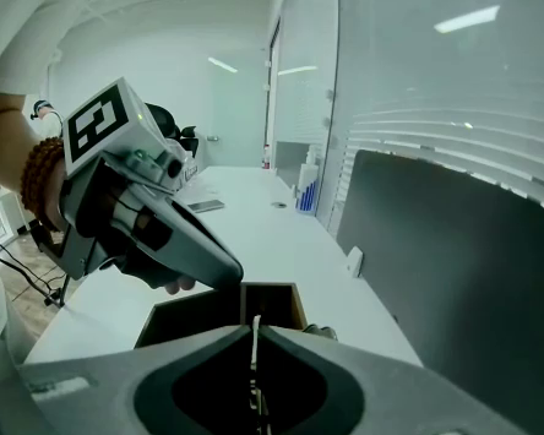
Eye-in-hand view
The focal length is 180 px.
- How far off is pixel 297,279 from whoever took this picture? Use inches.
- Around 14.1 in.
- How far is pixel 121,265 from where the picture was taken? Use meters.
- That's 0.130 m.
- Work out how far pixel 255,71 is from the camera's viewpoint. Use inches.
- Close to 73.9 in.
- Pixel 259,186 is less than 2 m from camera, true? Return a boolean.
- true
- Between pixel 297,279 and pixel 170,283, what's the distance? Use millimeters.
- 260 mm
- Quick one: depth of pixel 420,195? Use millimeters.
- Estimated at 229 mm.
